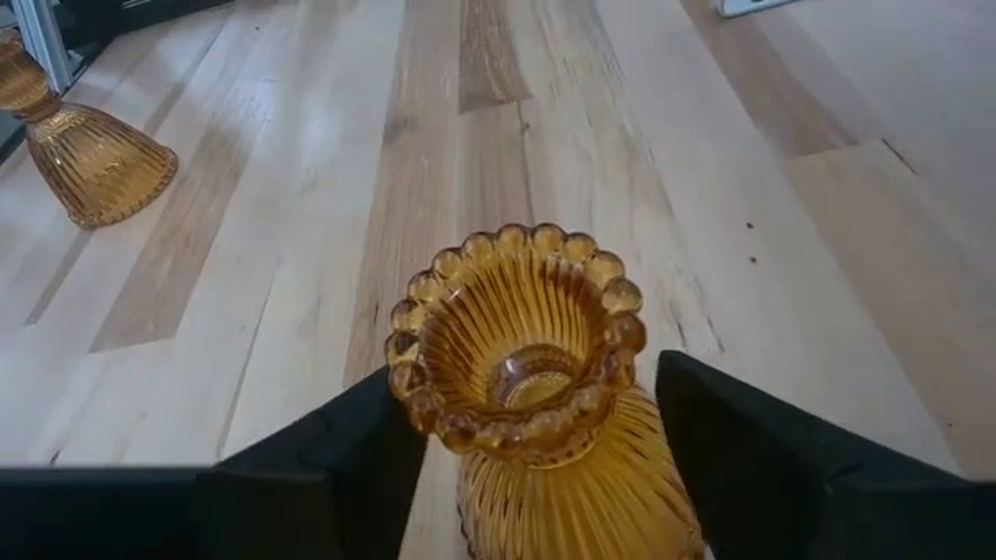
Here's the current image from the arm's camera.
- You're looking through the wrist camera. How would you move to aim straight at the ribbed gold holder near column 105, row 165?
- Left: 23.2 cm / up: 2.0 cm.
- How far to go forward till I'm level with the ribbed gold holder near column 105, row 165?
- 18.9 cm.
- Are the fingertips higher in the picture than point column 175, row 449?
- Yes.
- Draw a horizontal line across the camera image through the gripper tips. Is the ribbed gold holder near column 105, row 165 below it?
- No.
